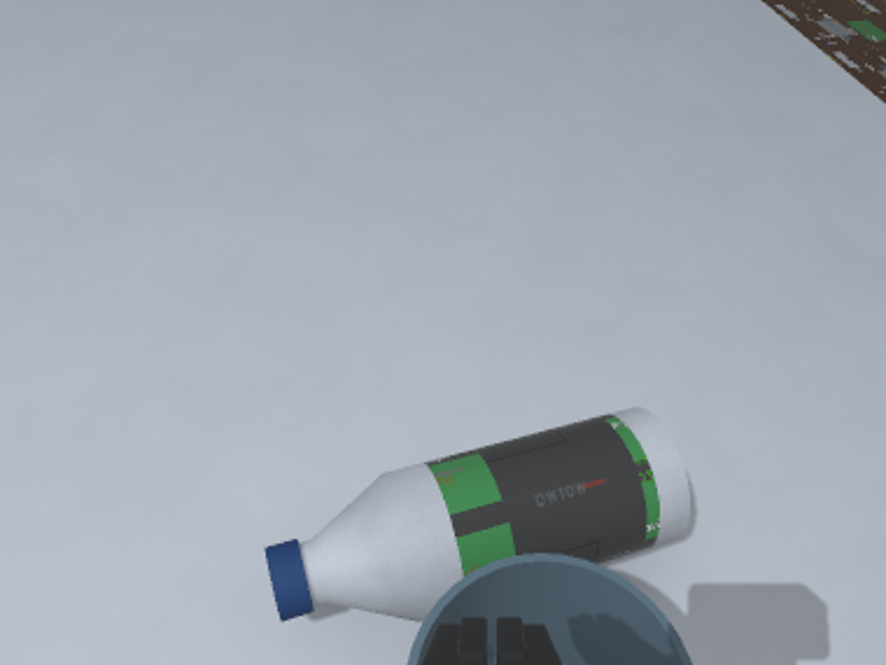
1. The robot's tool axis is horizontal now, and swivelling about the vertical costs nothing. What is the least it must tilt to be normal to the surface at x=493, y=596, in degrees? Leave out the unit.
0
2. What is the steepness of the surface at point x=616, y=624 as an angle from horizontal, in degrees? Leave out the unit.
90
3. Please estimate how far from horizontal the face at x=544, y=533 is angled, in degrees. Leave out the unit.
47
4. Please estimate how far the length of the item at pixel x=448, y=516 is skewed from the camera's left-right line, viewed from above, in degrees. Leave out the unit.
18
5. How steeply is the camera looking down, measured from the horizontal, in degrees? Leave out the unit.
46
